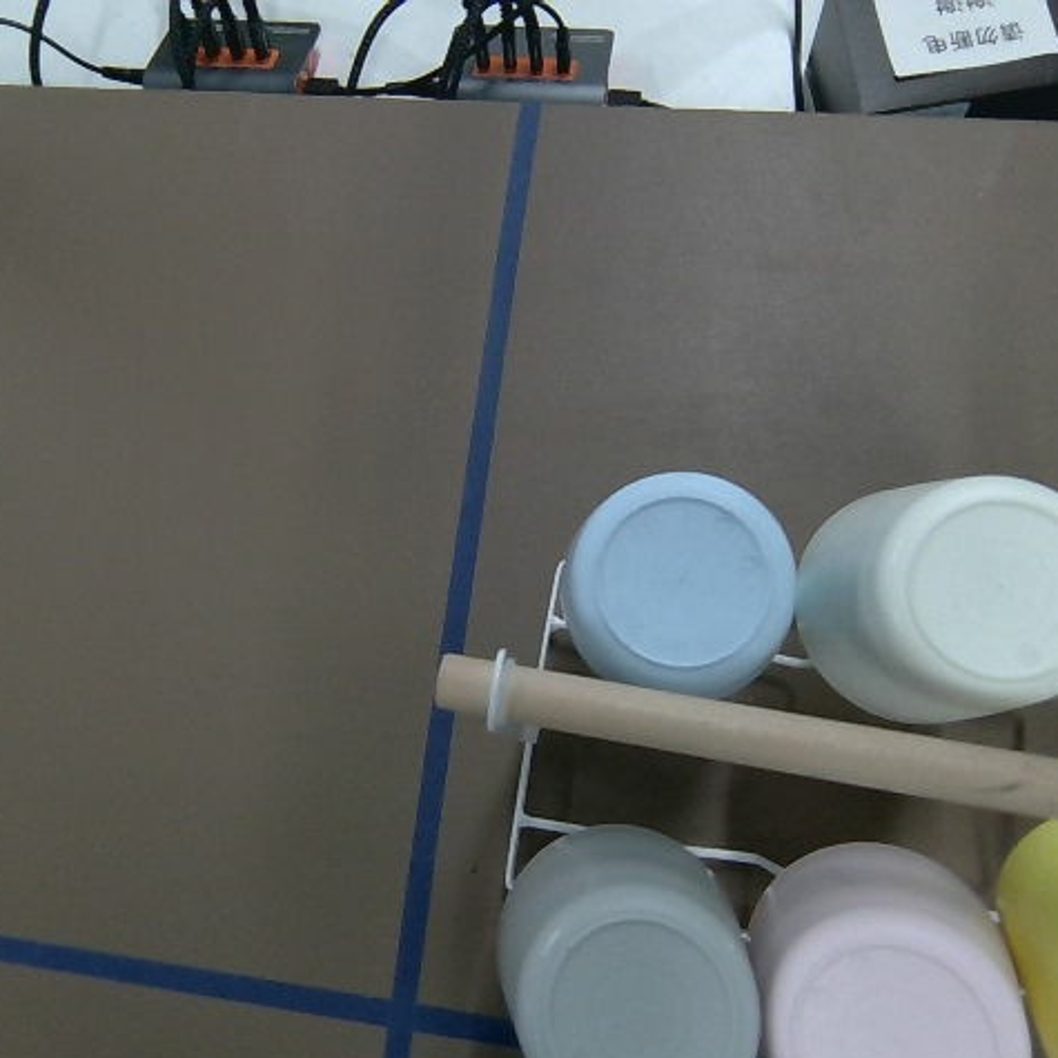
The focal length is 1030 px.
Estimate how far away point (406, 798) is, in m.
0.413
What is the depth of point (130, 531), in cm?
45.4
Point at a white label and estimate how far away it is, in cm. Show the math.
Position in the image: (932, 34)
Edges: (885, 38), (1056, 38)
Span in pixels = 1056 - 885 = 171 px
Physical span ≈ 8.1 cm
Distance = focal length · physical span / span in pixels = 1030 · 8.1 / 171 = 48.8 cm
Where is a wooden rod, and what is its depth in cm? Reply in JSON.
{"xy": [887, 758], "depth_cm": 23.3}
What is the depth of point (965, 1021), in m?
0.229
